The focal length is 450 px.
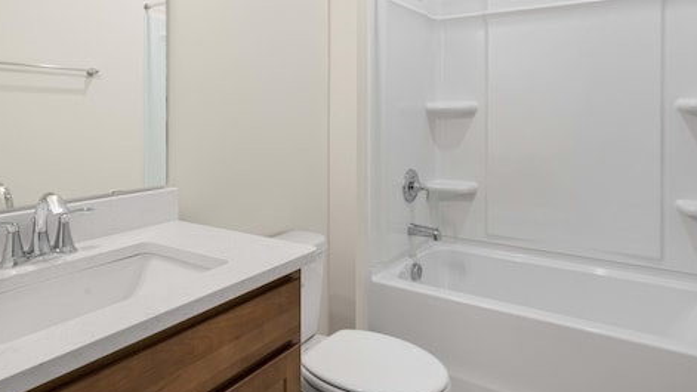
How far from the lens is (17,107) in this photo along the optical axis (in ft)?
3.33

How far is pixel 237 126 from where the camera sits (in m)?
1.55

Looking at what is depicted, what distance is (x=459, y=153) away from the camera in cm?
262

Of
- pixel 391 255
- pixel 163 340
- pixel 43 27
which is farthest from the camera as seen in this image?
pixel 391 255

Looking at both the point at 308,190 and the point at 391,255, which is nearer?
the point at 308,190

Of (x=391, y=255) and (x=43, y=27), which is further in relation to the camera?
(x=391, y=255)

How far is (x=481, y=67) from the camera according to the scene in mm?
2509

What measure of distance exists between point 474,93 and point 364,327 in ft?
4.67

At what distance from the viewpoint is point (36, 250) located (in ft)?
3.30

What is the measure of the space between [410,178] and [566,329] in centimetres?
105

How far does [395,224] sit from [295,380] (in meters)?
1.33

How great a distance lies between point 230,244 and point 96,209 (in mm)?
366

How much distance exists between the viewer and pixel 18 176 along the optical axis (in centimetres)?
104

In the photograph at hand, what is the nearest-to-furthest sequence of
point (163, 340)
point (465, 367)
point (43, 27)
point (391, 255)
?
point (163, 340) < point (43, 27) < point (465, 367) < point (391, 255)

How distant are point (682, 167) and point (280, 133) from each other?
5.98 feet

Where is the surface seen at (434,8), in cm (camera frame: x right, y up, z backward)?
(51, 111, -258)

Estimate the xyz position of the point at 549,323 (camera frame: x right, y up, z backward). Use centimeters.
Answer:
(75, -47, -169)

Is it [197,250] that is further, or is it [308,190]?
[308,190]

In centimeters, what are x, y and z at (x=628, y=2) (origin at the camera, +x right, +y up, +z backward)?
(134, 93, -208)

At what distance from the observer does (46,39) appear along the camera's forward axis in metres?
1.06

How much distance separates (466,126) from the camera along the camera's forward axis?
8.47 ft

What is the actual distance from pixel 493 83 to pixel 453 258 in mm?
1000

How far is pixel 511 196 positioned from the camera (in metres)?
2.49
